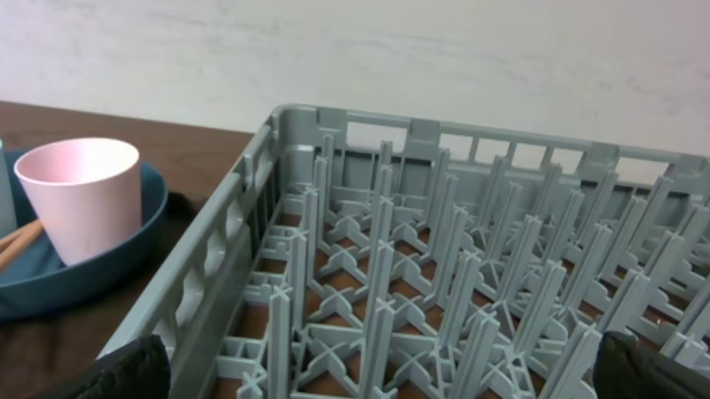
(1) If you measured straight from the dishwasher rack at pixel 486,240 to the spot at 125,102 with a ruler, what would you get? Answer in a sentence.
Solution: The spot at 125,102 lies at a distance from the dishwasher rack at pixel 486,240 of about 510 mm.
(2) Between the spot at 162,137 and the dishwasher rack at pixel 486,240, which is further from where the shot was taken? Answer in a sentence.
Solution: Between the dishwasher rack at pixel 486,240 and the spot at 162,137, the object deeper in the scene is the spot at 162,137.
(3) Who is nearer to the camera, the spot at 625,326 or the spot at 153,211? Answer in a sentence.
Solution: Of the spot at 625,326 and the spot at 153,211, the lower depth value goes to the spot at 625,326.
